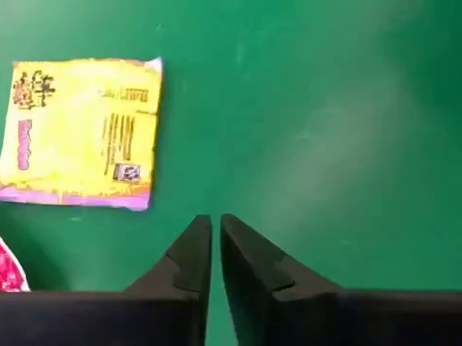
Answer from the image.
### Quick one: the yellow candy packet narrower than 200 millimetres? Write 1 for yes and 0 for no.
1

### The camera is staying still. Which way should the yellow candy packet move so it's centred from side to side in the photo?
Right

